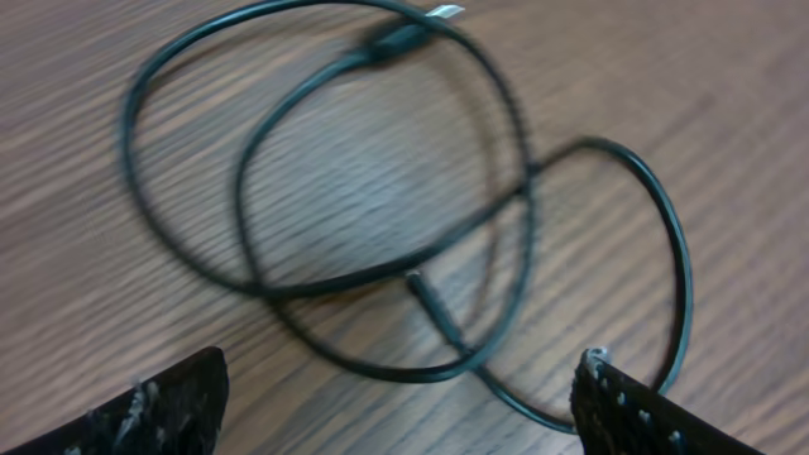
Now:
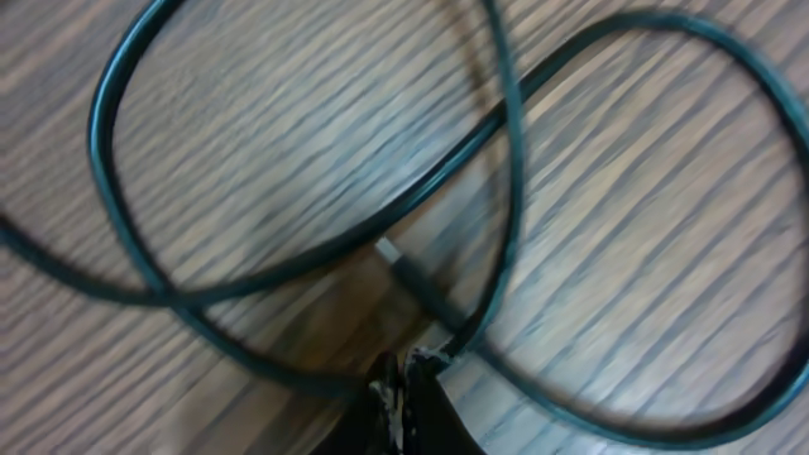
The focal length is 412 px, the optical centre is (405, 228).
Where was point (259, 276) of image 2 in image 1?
[324, 285]
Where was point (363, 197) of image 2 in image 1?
[402, 242]
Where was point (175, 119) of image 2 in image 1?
[282, 169]
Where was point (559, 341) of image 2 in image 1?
[519, 359]
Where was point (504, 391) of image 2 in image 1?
[480, 388]
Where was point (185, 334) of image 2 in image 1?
[268, 319]
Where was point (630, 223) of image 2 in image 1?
[574, 286]
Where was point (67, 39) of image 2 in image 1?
[216, 103]
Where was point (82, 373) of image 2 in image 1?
[188, 336]
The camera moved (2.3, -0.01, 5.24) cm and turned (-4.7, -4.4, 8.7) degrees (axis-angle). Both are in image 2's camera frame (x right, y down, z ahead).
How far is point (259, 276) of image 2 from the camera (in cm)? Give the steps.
Same point in image 1: (324, 285)
Lens distortion: small
Without the rotation = (324, 285) rotated by (4.7, 4.4, -8.7) degrees = (364, 259)
Parallax in x = 364 − 259 = 105 px
Pixels from centre = 364 − 405 = -41 px
Depth = (focal length × move right − pixels from centre × move ahead) ÷ parallax = (412 × 2.3 − (-41) × 5.24) ÷ 105 = (947.6 − (-214.84)) ÷ 105 = 1162.44 ÷ 105 = 11.1 cm
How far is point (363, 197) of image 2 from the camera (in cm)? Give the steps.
Same point in image 1: (402, 242)
Lens distortion: small
Without the rotation = (402, 242) rotated by (4.7, 4.4, -8.7) degrees = (433, 206)
Parallax in x = 433 − 363 = 70 px
Pixels from centre = 433 − 405 = 28 px
Depth = (focal length × move right − pixels from centre × move ahead) ÷ parallax = (412 × 2.3 − 28 × 5.24) ÷ 70 = (947.6 − 146.72) ÷ 70 = 800.88 ÷ 70 = 11.4 cm
